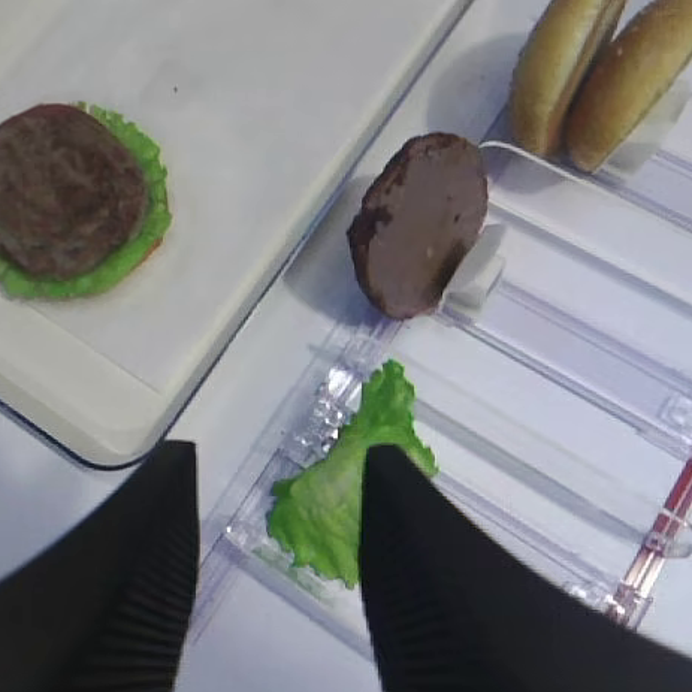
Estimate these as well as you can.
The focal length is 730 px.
Left/right offset of the bright green ruffled lettuce leaf at <341, 477> with respect to the end effector? Tell me briefly.
Answer:
2.3 cm right, more or less.
What is the projected distance from the fingertips to the bright green ruffled lettuce leaf at <341, 477> along the approach direction? Tell me briefly.
Answer:
Roughly 15.6 cm.
